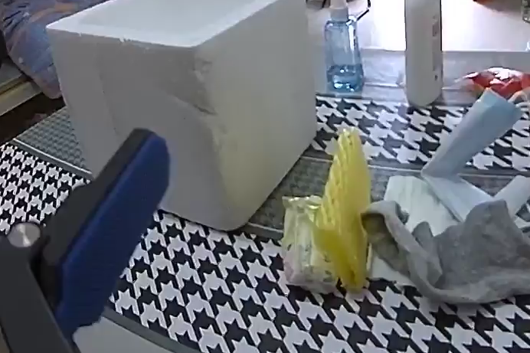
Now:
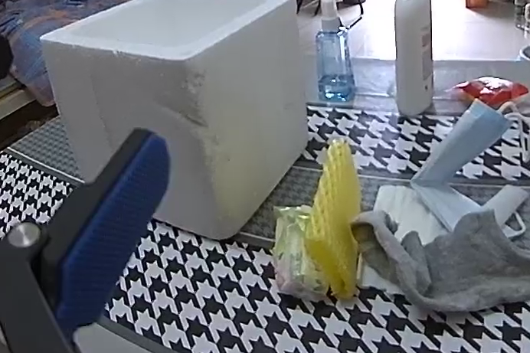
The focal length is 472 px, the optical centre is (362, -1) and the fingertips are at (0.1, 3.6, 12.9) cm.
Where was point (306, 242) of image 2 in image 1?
[315, 232]
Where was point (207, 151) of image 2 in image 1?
[215, 139]
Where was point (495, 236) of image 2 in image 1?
[507, 227]
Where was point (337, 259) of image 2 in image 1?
[347, 250]
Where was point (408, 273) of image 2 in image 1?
[419, 264]
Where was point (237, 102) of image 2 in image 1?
[246, 90]
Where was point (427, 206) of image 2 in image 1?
[438, 196]
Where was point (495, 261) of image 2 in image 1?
[506, 252]
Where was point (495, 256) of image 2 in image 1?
[506, 248]
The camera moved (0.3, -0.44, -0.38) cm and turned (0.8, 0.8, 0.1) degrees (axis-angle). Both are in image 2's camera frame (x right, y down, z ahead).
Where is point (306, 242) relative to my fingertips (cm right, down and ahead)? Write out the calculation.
Match in image 1: (315, 232)
Lens distortion: too large to triangulate
Depth by eye ≈ 25.4 cm
Right of the camera ≈ -3.3 cm
Down from the camera ≈ 14.5 cm
Offset = (right, down, depth) − fingertips = (-3.3, 14.5, 25.4) − (0.1, 3.6, 12.9) = (-3.4, 10.9, 12.5) cm
Between the fingers? no
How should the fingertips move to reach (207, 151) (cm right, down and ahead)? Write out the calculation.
Match in image 1: (215, 139)
Lens distortion: too large to triangulate
Depth by eye ≈ 30.7 cm
Right of the camera ≈ -10.9 cm
Down from the camera ≈ 10.7 cm
Offset = (right, down, depth) − fingertips = (-10.9, 10.7, 30.7) − (0.1, 3.6, 12.9) = (-11.0, 7.1, 17.8) cm
Between the fingers? no
